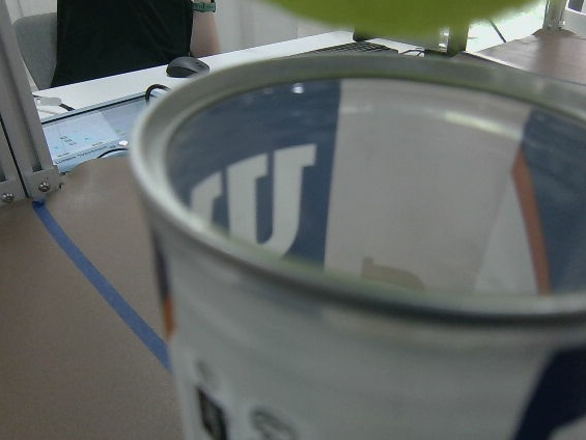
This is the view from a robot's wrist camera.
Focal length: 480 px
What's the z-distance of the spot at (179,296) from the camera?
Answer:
I'd estimate 0.090 m.
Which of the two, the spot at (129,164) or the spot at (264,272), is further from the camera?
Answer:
That would be the spot at (129,164).
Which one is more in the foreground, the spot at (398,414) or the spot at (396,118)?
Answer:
That's the spot at (398,414).
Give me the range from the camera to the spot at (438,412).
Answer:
Roughly 0.079 m from the viewpoint.
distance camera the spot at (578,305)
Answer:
Approximately 0.079 m.
